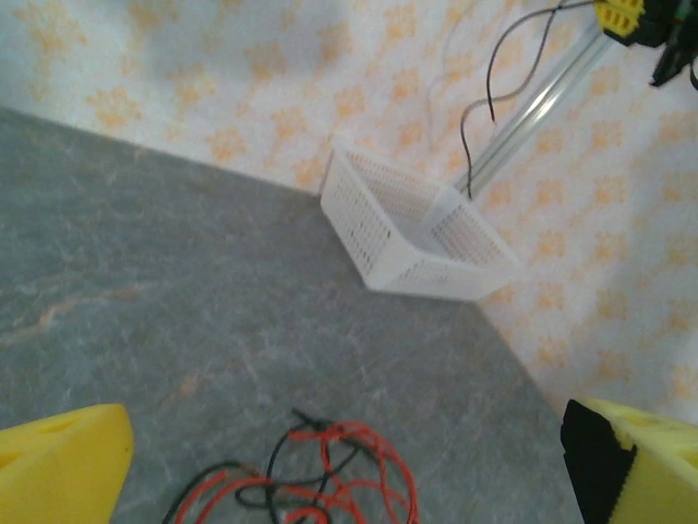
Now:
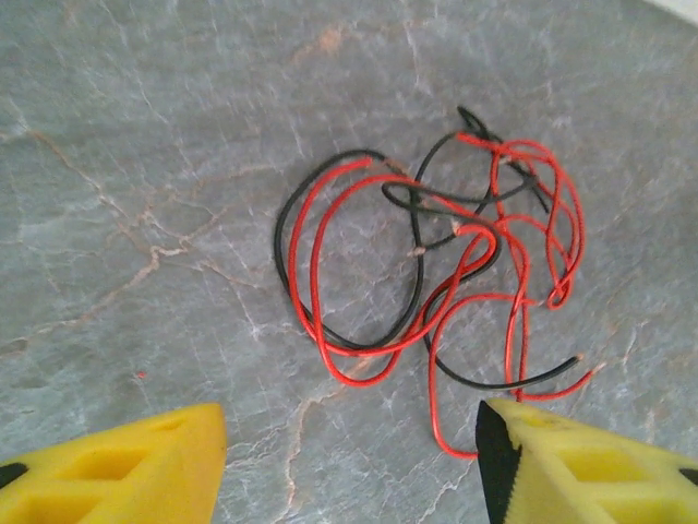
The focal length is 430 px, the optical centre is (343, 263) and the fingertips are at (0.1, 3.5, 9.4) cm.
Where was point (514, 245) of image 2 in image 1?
[358, 508]
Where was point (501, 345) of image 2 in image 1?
out of view
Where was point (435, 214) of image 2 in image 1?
[282, 506]
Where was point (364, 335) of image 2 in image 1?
out of view
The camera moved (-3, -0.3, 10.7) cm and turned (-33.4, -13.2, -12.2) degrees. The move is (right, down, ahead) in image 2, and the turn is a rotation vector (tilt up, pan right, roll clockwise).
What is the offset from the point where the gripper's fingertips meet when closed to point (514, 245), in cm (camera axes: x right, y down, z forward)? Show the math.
In image 1: (358, 508)
Lens distortion: small
With the camera's turn undone = (358, 508) rotated by (33.4, 13.2, 12.2) degrees = (431, 246)
Disparity in x = 431 - 514 = -83 px
Pixels from centre = 431 - 343 = 88 px
Depth = (focal length * move right - pixels from centre * move ahead) / disparity = (430 * (-3) - 88 * 10.7) / (-83) = (-1290 - 941.6) / (-83) = -2231.6 / (-83) = 26.9 cm
Right of the camera = (x - centre x) * depth / focal length = (514 - 343) * 26.9 / 430 = 10.7 cm
Down from the camera = (y - centre y) * depth / focal length = (245 - 263) * 26.9 / 430 = -1.1 cm
From the fingertips = (right, down, depth) - fingertips = (10.7, -1.1, 26.9) - (0.1, 3.5, 9.4) = (10.6, -4.6, 17.5) cm
Is that point where the fingertips would close? no
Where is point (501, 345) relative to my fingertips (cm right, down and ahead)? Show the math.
In image 1: out of view, so can't triangulate
Estimated depth ~ 26.3 cm
Right of the camera = (x - centre x) * depth / focal length = (501 - 343) * 26.3 / 430 = 9.7 cm
Down from the camera = (y - centre y) * depth / focal length = (345 - 263) * 26.3 / 430 = 5.0 cm
From the fingertips = (right, down, depth) - fingertips = (9.7, 5.0, 26.3) - (0.1, 3.5, 9.4) = (9.6, 1.5, 16.9) cm
Is that point where the fingertips would close? no
